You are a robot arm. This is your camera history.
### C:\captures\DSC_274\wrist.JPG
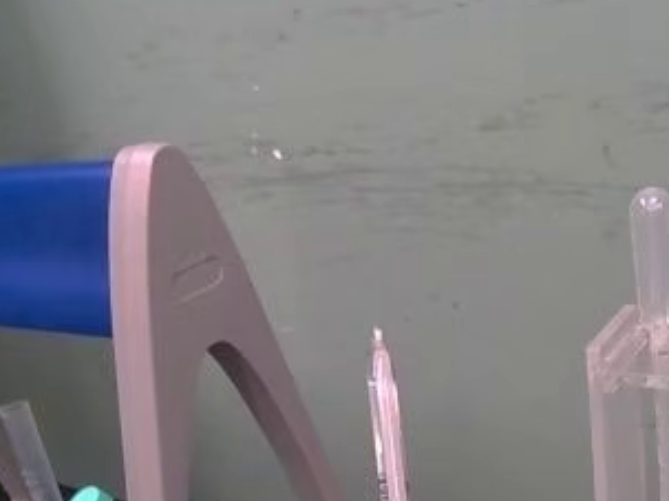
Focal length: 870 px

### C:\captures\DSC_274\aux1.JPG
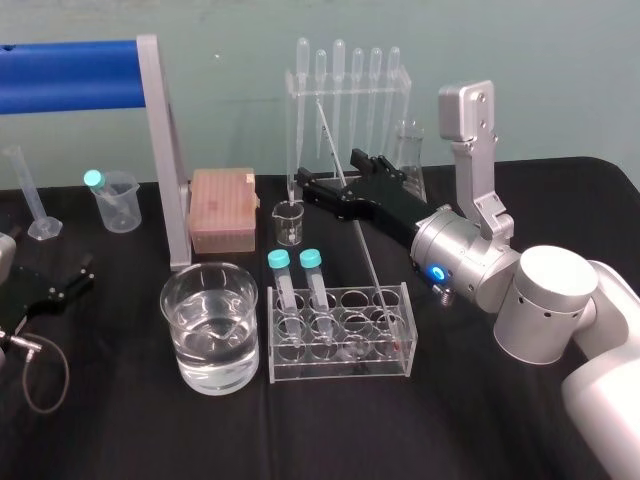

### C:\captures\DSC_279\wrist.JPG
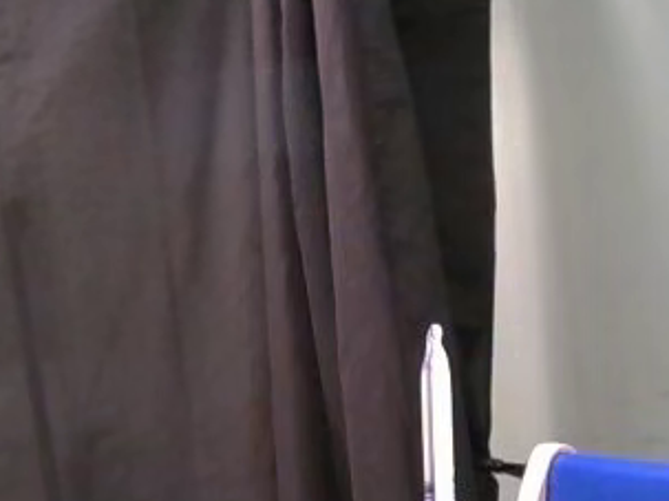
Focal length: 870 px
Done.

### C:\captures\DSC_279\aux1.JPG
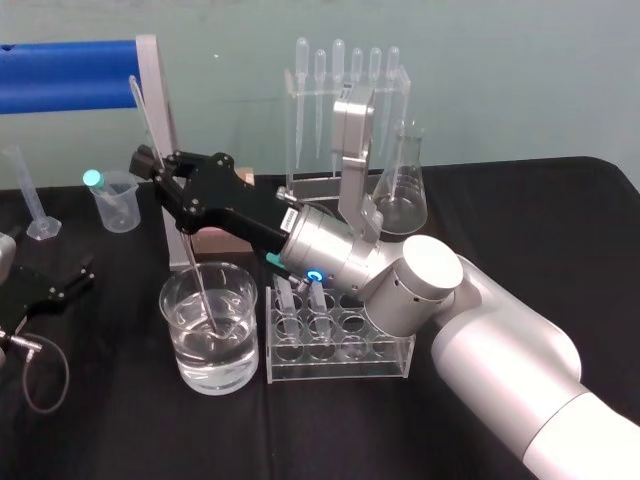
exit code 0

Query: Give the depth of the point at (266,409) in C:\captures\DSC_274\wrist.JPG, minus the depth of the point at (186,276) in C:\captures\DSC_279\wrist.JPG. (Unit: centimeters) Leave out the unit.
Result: -75.7
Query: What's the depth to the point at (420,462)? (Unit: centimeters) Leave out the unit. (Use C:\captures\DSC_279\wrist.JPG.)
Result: 86.2
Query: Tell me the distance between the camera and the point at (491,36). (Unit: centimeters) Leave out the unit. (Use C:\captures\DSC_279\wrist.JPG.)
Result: 129.1
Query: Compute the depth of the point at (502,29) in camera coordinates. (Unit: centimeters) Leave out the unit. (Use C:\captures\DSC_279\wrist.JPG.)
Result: 129.9
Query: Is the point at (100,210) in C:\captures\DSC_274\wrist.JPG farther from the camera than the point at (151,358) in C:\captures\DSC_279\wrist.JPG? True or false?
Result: false
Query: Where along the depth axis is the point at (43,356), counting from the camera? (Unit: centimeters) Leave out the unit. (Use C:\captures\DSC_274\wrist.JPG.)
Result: 110.8
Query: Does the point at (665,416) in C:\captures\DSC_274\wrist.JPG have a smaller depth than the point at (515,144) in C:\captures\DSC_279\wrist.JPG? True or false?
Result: true
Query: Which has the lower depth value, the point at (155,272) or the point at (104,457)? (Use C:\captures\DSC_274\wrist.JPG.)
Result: point at (155,272)
